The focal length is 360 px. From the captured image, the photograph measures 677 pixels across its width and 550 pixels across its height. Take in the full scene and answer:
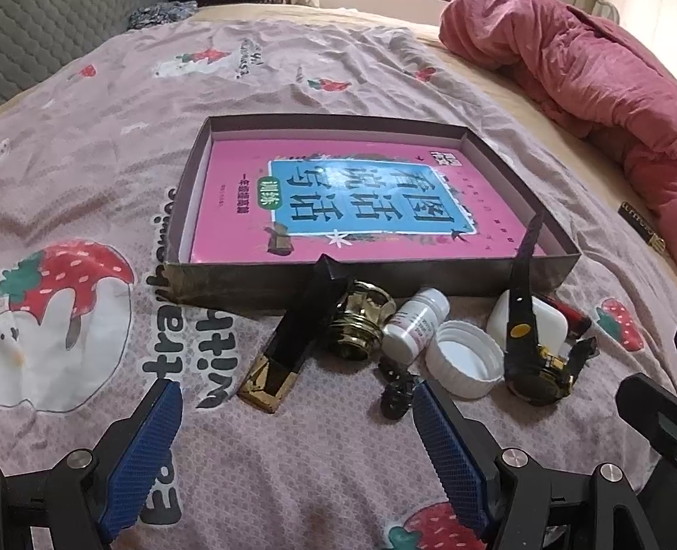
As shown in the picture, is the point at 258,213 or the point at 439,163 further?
the point at 439,163

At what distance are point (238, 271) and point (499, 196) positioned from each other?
278mm

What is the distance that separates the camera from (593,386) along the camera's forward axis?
0.206m

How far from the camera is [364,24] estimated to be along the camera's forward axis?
45.23 inches

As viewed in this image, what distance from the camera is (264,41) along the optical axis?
67.1cm

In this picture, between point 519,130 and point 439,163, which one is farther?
point 519,130

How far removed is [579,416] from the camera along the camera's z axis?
0.618 feet

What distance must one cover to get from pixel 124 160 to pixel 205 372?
0.254 metres

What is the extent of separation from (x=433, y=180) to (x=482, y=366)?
0.204 m

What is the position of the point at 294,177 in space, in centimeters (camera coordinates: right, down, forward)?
(-3.9, -8.9, 32.0)

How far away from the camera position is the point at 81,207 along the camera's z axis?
0.253m

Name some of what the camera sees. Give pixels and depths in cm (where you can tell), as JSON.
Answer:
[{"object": "black-and-yellow watch", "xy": [530, 372], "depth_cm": 17.9}, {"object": "gold cap", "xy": [359, 319], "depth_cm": 19.8}, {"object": "pink book", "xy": [354, 202], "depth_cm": 29.9}, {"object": "black clip", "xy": [395, 393], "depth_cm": 18.1}, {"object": "black-and-gold case", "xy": [289, 349], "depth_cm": 18.2}, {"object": "white lid", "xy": [462, 358]}]

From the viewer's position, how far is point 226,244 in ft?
0.805

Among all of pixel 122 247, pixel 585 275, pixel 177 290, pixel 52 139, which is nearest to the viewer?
pixel 177 290

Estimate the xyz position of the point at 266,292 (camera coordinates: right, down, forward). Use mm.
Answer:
(-42, 11, 212)

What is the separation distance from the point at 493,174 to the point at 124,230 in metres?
0.361

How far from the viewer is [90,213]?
0.831ft

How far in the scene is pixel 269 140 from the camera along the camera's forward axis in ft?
1.199
